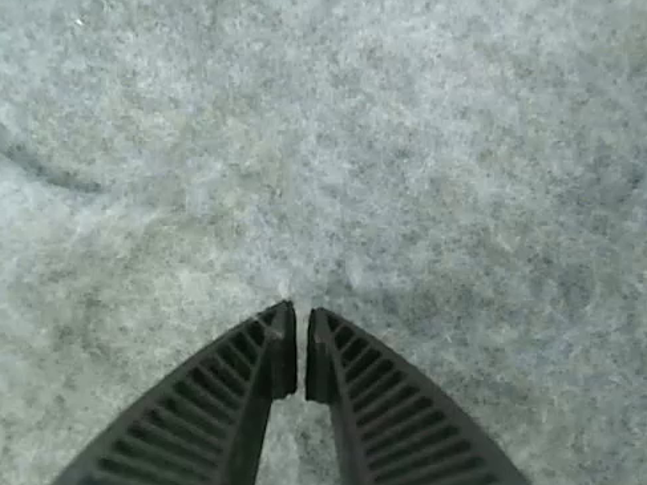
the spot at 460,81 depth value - 0.15m
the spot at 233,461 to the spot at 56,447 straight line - 0.06m
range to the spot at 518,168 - 0.14m
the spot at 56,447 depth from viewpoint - 0.14m
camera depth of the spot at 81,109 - 0.14m
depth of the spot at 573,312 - 0.14m
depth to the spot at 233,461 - 0.09m
